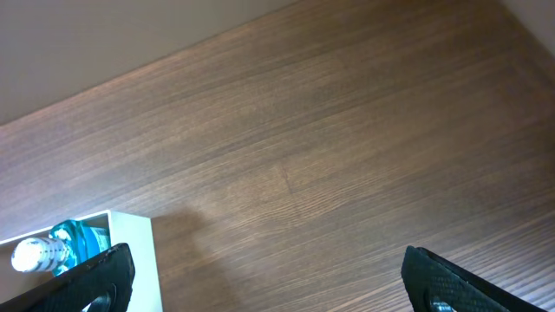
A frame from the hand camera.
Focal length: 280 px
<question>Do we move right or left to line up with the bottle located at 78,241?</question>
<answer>left</answer>
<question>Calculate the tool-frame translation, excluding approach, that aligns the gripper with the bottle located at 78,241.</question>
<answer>left by 0.220 m; down by 0.145 m</answer>
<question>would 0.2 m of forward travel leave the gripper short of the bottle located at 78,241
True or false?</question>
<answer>false</answer>
